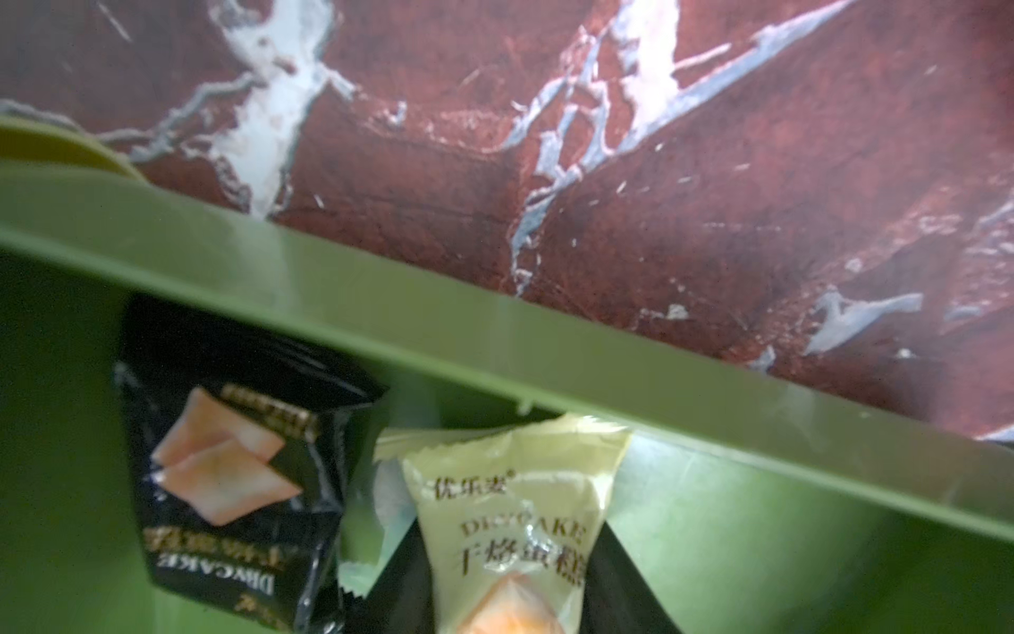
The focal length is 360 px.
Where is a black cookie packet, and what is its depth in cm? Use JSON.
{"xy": [231, 477], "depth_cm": 7.4}
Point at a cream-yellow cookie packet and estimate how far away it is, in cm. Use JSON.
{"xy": [510, 510], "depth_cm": 7.1}
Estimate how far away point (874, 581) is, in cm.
9.2
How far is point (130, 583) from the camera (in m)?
0.092
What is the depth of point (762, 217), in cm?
7.8
